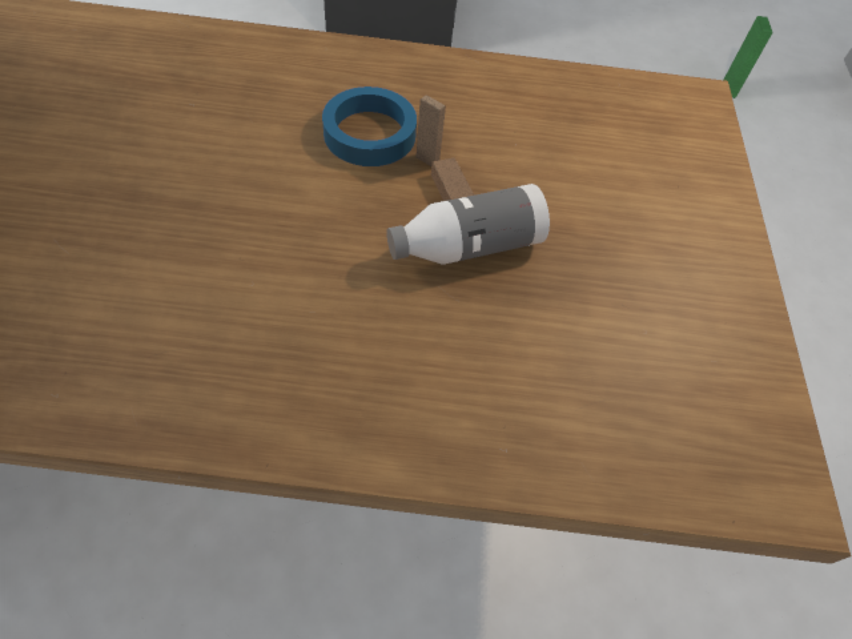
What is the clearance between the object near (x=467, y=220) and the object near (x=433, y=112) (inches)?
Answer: 3.3 in.
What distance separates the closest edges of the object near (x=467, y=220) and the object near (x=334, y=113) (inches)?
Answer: 4.0 in.
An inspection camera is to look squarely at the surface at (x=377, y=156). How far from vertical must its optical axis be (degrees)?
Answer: 89 deg.
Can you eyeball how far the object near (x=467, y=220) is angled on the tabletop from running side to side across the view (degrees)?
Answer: 18 deg.
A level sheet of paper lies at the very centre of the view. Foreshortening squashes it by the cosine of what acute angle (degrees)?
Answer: 33 deg.
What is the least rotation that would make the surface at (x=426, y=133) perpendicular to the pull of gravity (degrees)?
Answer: 90 deg.
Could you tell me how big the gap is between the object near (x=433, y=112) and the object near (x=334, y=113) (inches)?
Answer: 0.4 in.
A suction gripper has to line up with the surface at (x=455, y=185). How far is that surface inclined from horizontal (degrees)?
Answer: 0 deg.
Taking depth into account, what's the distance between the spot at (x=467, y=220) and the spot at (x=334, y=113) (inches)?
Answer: 8.8 in.
